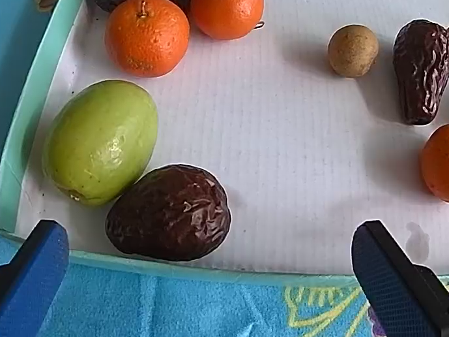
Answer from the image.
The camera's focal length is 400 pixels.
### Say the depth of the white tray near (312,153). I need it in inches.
Around 6.8 in

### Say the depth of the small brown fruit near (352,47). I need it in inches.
Around 7.1 in

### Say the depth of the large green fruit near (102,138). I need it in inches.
Around 5.3 in

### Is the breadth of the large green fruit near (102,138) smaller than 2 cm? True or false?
False

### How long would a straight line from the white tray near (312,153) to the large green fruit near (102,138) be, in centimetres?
Around 9.1 cm

